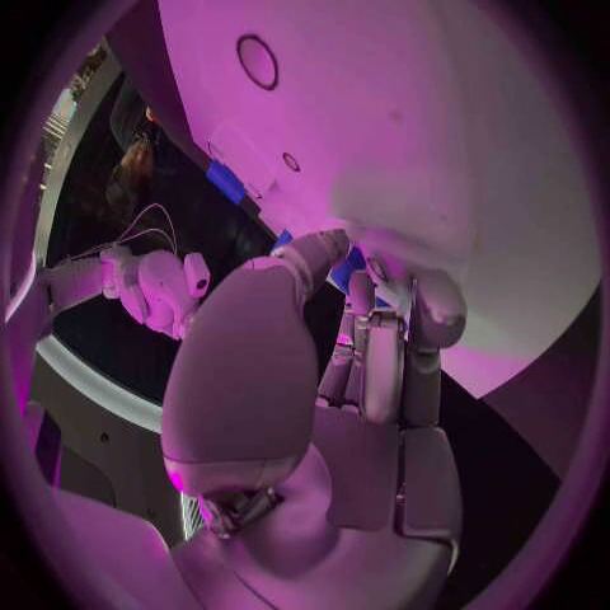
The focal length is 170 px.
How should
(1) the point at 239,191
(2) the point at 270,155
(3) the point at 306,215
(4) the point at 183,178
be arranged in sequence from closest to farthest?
(2) the point at 270,155 < (3) the point at 306,215 < (1) the point at 239,191 < (4) the point at 183,178

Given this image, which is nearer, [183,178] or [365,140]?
[365,140]

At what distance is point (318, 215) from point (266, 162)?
0.186 ft

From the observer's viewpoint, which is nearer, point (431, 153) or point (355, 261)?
point (431, 153)

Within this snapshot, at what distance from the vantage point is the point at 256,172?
131mm

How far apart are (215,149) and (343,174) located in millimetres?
122

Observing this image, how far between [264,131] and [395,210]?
83 mm

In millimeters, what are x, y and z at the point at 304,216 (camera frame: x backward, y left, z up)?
(-164, 4, 73)

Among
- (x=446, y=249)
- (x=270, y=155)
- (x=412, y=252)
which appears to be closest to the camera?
(x=446, y=249)

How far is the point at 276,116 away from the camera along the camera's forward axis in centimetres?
6.2

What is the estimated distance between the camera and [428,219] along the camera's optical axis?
5.1cm

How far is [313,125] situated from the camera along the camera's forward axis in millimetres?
54

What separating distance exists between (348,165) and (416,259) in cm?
5.0

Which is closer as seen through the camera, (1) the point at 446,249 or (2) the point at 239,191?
(1) the point at 446,249

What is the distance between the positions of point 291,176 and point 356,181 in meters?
0.062

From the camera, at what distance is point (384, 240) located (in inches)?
3.47

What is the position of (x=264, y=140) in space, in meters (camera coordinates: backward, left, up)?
(-0.089, 0.028, 0.087)

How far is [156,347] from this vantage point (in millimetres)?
833

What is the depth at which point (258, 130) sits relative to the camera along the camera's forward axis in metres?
0.083

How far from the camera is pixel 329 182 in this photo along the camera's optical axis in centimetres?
8.2

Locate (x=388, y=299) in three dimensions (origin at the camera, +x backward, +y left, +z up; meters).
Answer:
(-0.170, -0.086, 0.006)

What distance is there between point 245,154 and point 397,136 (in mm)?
133

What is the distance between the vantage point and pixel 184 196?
46.7 centimetres
